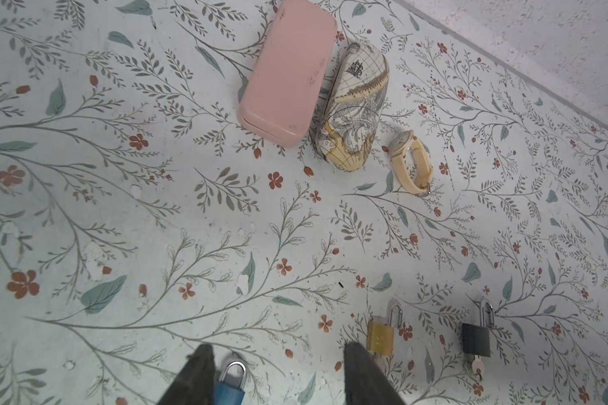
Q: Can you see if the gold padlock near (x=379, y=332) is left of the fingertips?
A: No
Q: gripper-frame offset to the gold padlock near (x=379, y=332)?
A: 0.096m to the right, 0.140m down, 0.124m forward
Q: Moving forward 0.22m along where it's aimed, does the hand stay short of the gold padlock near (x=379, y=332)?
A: No
